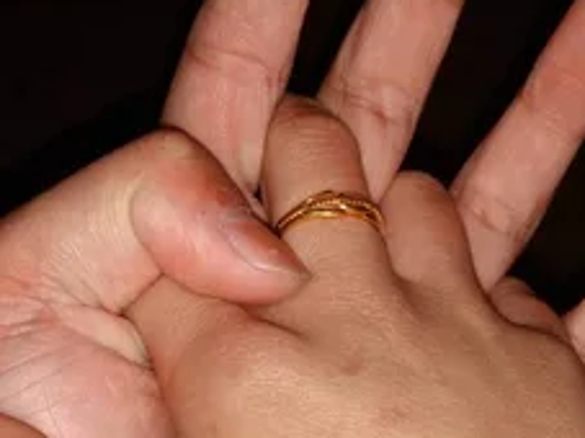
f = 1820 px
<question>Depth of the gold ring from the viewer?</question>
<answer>Around 33 centimetres</answer>
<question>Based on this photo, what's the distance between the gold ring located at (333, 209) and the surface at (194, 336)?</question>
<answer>Around 4 centimetres</answer>
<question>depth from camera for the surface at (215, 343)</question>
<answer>Around 32 centimetres</answer>
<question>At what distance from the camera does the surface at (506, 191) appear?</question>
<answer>Around 38 centimetres</answer>
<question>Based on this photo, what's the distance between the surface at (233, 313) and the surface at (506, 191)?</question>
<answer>Around 9 centimetres</answer>
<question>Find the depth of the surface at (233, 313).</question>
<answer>Around 32 centimetres</answer>
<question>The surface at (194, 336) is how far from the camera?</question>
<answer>Around 32 centimetres</answer>
